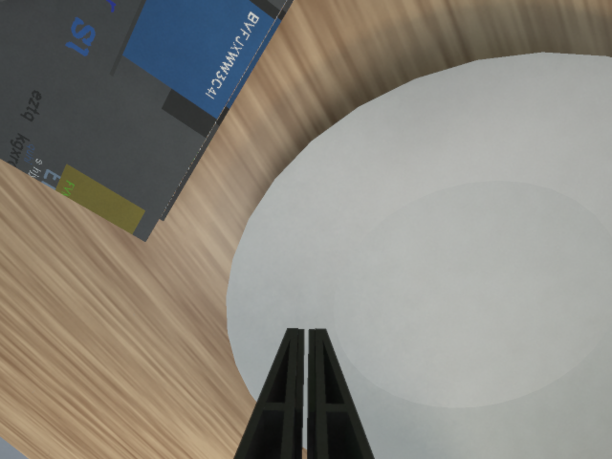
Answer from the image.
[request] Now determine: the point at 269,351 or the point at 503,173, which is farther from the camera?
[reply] The more distant is the point at 269,351.
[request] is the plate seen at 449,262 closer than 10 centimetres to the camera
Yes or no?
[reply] no
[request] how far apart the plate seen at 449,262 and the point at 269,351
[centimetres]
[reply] Around 10.4 centimetres, point to point.
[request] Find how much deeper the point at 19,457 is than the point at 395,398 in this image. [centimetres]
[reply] Just about 124.5 centimetres.
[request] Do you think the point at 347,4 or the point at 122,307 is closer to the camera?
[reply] That would be the point at 347,4.
